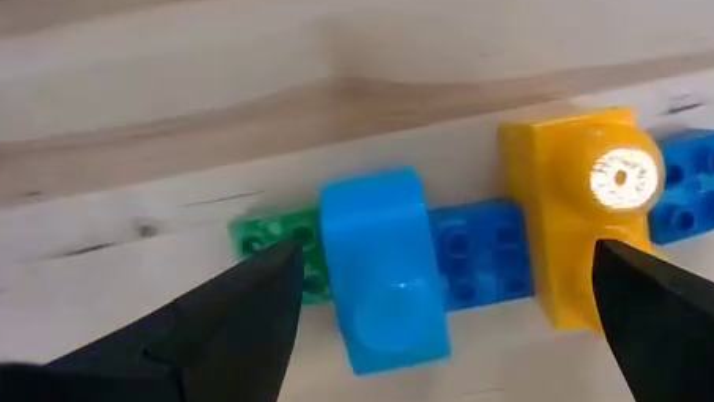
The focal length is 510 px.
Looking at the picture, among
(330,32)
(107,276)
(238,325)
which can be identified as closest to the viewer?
(238,325)

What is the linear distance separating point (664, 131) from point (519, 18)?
0.069m

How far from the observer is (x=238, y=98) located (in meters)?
0.186

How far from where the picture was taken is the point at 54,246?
0.199 metres

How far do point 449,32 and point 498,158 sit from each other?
0.049 meters

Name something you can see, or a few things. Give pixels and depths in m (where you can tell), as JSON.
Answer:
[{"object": "light blue block", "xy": [385, 267], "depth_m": 0.144}, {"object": "green block", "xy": [273, 230]}, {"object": "yellow block", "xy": [569, 210], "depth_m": 0.145}, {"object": "darker blue block", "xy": [478, 251], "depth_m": 0.169}]

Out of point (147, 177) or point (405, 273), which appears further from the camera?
point (147, 177)

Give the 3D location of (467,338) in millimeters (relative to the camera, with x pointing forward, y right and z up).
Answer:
(196, 43, -53)

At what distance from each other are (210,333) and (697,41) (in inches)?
7.52

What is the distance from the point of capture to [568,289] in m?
0.150

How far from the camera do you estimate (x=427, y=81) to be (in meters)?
0.180

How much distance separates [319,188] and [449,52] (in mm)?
68

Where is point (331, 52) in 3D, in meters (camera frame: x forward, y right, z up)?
(0.181, -0.009, 0.053)

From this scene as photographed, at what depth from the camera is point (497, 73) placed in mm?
178

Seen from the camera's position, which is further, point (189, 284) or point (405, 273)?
point (189, 284)

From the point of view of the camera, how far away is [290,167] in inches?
7.43

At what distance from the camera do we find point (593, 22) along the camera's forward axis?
0.173m

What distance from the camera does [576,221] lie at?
145 mm
